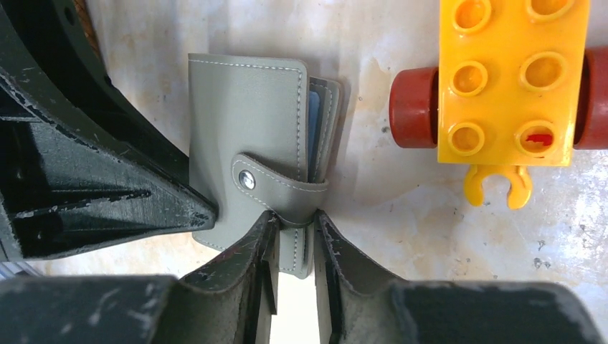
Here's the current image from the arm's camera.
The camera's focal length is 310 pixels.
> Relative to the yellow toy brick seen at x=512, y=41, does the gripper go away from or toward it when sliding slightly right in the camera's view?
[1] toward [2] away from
[1]
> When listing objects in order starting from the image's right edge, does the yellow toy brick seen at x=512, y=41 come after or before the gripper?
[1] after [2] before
[2]
